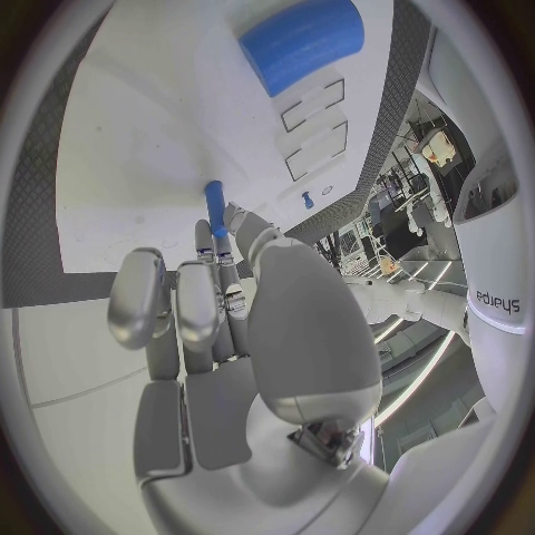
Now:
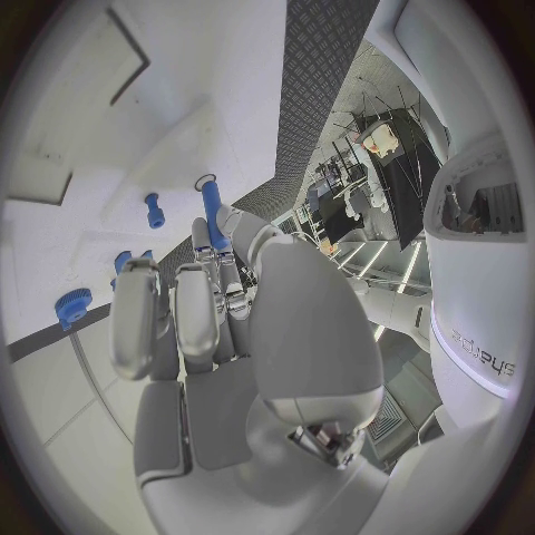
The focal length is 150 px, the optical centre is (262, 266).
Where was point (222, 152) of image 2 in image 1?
[338, 174]
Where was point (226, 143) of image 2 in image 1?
[341, 169]
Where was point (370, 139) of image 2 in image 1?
[428, 148]
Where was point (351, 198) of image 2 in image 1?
[414, 212]
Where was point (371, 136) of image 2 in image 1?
[429, 145]
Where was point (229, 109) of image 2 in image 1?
[347, 155]
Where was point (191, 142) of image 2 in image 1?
[330, 168]
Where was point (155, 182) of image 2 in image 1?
[309, 183]
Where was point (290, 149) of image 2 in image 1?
[366, 172]
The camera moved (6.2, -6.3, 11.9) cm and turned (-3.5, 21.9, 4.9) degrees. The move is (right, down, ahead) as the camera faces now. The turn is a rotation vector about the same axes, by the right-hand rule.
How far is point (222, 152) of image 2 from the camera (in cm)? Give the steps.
In image 1: (338, 174)
Lens distortion: too large to triangulate
Depth by eye ~ 11.1 cm
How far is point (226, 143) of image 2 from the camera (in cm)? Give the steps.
In image 1: (341, 169)
Lens distortion: too large to triangulate
Depth by eye ~ 10.5 cm
